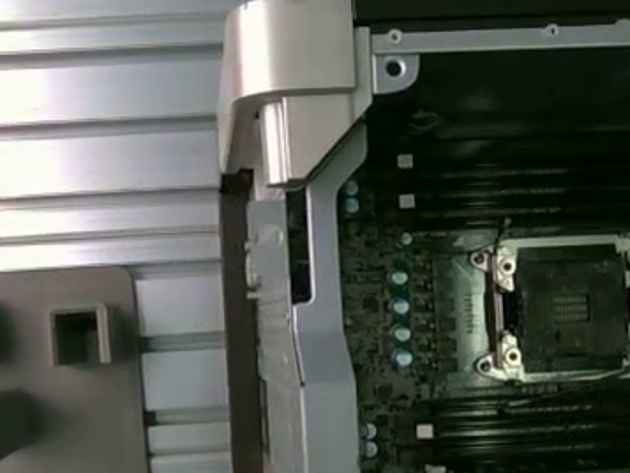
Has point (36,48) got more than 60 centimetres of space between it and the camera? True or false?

false

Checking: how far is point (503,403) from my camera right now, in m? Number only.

0.373

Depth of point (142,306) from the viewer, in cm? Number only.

36.8

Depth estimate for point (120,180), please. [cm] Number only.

37.5

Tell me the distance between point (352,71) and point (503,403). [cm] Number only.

22.1

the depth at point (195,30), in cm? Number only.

39.1

